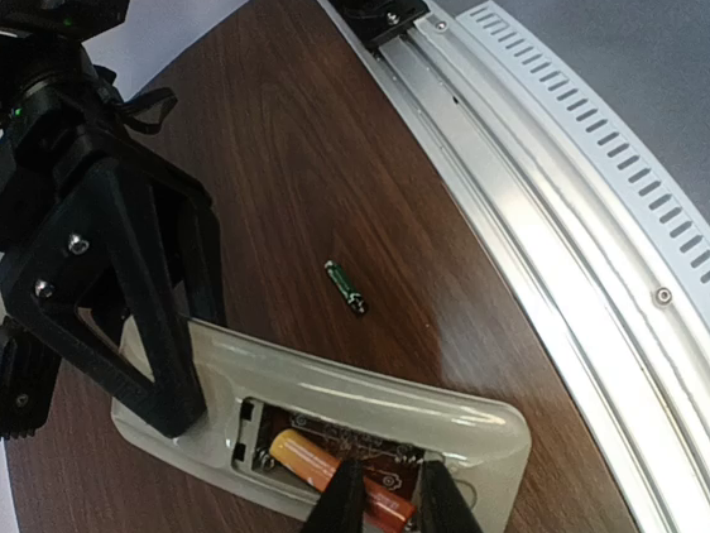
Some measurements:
Move the end effector until it points at the orange battery — how far in each direction, sideways and vertical (cm)?
left: 0.0; down: 0.9

